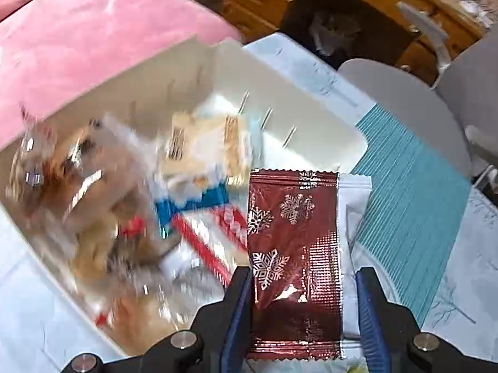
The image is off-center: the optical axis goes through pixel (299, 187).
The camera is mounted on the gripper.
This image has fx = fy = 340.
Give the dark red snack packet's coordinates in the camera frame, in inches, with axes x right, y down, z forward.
(-0.1, 0.2, 4.9)
